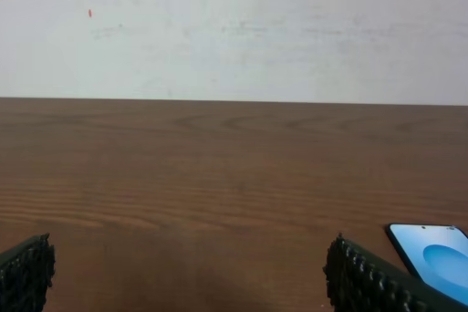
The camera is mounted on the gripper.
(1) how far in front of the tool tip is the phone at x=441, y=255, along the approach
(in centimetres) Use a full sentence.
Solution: Counting only the direction the gripper points, the phone at x=441, y=255 is ahead of the jaw tips by 14.0 centimetres.
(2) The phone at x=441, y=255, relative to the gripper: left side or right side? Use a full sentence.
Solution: To reach the phone at x=441, y=255, the hand has to go right.
